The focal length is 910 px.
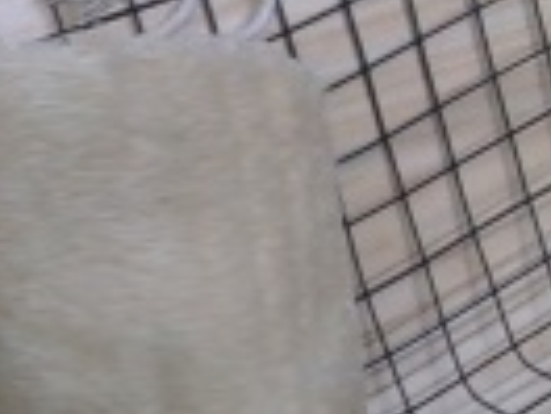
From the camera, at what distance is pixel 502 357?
0.624 feet

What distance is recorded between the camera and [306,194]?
106 mm

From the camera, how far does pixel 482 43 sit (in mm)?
181

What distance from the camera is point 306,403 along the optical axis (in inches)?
4.08

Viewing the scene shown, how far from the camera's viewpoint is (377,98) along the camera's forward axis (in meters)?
0.173

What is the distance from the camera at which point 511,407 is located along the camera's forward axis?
0.192m

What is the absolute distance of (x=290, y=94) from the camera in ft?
0.345

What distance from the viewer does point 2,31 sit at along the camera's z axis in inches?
5.61

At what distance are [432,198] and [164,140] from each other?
0.305 feet

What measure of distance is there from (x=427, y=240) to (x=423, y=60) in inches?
1.34

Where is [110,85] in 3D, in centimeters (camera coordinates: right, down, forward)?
(-1.8, -1.3, 9.5)

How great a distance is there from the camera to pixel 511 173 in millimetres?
187

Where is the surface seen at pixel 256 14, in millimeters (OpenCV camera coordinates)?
(-4, -33, 160)

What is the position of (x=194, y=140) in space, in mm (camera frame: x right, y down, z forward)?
(-9, -7, 98)
